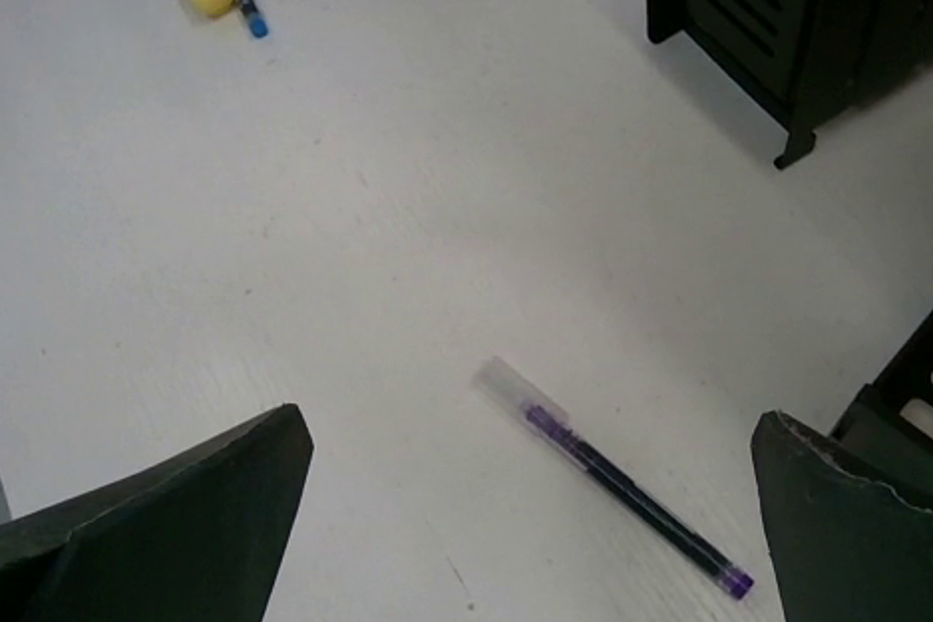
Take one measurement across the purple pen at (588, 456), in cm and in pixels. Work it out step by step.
Actual size ≈ 14.2 cm
Edges: (484, 365), (745, 593)
Size in pixels = √((745 − 484)² + (593 − 365)²) = 347 px
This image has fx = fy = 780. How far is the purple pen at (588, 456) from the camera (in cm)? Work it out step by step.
Distance = focal length × actual size / size in pixels = 780 × 14.2 / 347 = 31.9 cm
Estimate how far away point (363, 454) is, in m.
0.333
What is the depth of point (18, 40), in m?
0.460
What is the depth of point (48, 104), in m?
0.436
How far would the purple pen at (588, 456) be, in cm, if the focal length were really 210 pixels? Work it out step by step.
Distance = focal length × actual size / size in pixels = 210 × 14.2 / 347 = 8.6 cm
